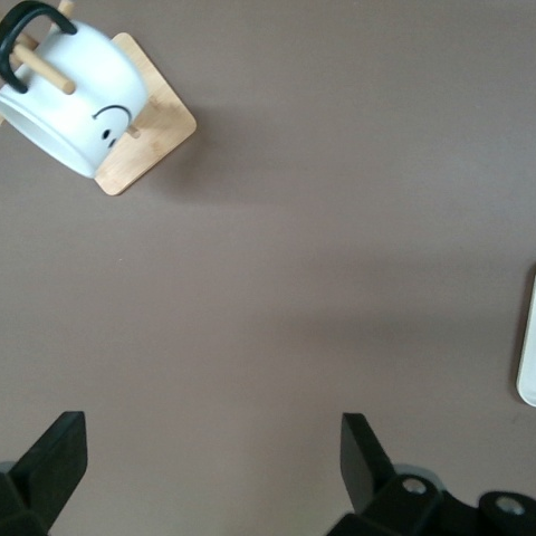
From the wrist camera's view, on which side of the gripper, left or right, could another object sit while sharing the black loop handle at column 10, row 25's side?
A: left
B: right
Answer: A
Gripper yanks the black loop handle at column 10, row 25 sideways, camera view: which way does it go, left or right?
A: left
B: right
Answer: B
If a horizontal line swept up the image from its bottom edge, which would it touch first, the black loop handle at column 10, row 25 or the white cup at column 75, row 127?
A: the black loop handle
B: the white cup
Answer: B
